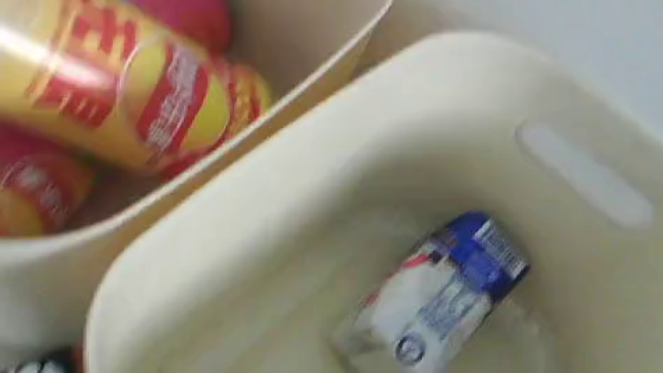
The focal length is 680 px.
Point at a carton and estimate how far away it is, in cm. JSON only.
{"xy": [438, 299], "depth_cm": 32.7}
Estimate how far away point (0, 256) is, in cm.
20.6
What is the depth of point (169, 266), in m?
0.237
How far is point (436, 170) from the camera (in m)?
0.359
